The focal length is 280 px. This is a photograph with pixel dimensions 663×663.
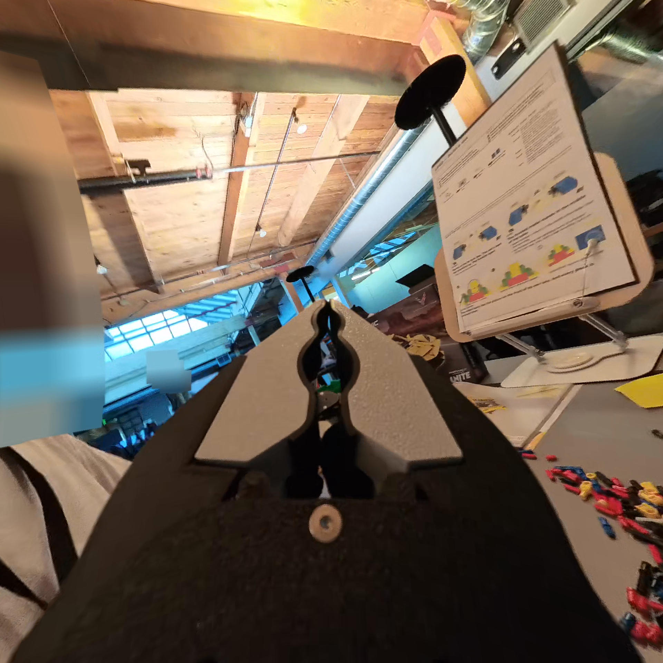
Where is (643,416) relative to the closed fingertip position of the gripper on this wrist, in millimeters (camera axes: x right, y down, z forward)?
(373, 117, 179)

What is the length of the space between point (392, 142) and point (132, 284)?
4.656m

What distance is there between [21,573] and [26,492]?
73 millimetres

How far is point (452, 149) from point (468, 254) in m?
0.270

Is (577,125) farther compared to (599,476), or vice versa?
(577,125)

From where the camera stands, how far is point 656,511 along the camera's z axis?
222 millimetres

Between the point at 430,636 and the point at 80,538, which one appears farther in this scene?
the point at 80,538

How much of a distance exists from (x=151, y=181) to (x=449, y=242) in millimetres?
3113

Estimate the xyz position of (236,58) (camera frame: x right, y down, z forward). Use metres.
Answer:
(-0.596, -1.715, 1.749)

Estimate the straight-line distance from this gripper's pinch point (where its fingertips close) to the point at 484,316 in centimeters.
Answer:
50.9

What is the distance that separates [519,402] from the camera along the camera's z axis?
49.4cm

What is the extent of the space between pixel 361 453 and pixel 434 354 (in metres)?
0.704

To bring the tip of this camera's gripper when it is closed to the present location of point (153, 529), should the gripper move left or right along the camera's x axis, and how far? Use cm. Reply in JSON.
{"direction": "left", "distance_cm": 3.3}

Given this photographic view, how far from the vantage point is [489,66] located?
9.806 feet

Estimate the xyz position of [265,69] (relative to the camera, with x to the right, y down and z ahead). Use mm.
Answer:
(-438, -1747, 1852)

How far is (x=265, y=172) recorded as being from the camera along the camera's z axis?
3882 millimetres

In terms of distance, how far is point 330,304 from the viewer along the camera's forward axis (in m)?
0.128

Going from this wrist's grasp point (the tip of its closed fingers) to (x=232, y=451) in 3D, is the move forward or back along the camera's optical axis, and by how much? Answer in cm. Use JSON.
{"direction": "back", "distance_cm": 8.7}

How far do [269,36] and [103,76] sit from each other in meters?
1.038

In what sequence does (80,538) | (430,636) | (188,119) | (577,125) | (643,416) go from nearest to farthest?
(430,636)
(80,538)
(643,416)
(577,125)
(188,119)

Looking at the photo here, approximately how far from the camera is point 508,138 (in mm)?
528

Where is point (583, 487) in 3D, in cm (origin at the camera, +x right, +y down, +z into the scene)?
(24.8, 15.4, 27.4)

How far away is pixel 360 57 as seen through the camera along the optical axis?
2236 mm

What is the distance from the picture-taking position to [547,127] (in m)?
0.465

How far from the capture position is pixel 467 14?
2.397m

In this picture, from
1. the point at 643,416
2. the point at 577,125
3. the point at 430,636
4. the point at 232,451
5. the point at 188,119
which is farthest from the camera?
the point at 188,119

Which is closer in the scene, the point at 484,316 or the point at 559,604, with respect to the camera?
the point at 559,604
